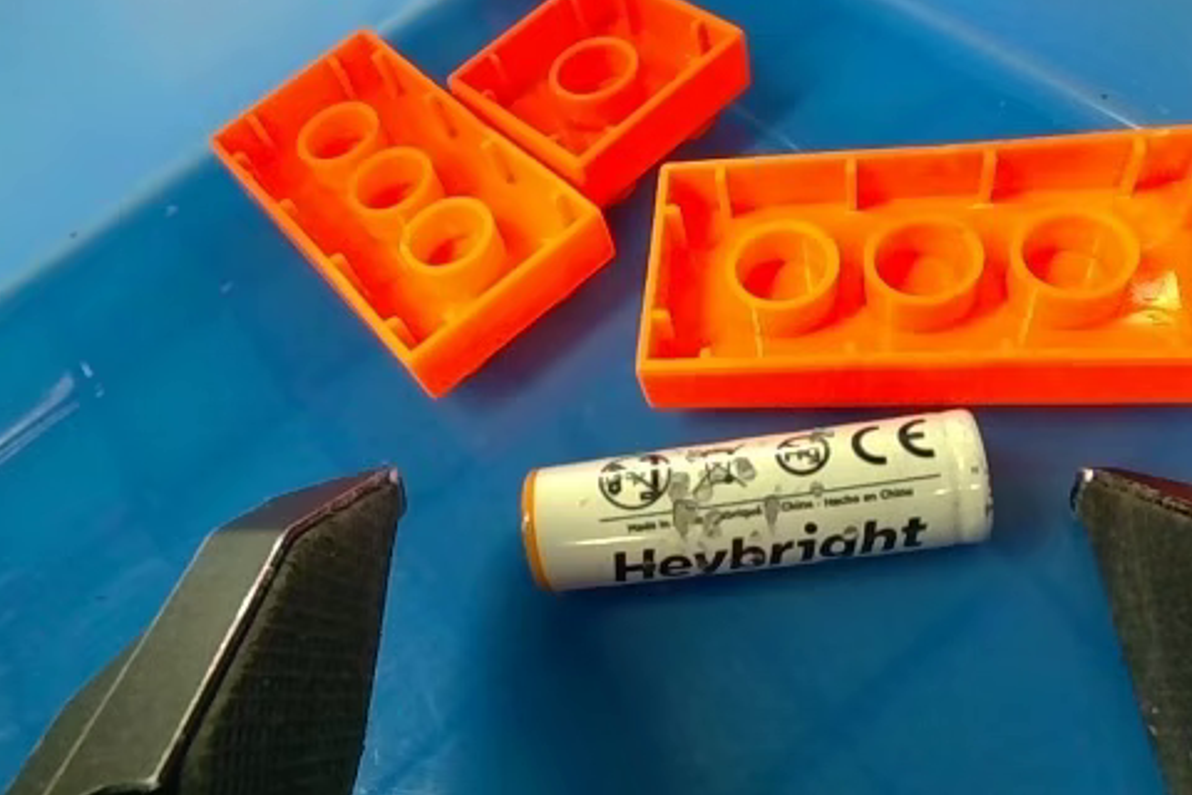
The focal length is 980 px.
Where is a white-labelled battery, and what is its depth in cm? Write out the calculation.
Location: (758, 500)
Edge pixels: (525, 535), (988, 472)
Size in pixels = √((988 − 525)² + (535 − 472)²) = 467 px
True size ≈ 4.8 cm
Depth = focal length × true size ÷ size in pixels = 980 × 4.8 ÷ 467 = 10.1 cm
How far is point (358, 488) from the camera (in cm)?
9.4
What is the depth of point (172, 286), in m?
0.155
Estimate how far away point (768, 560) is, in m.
0.105
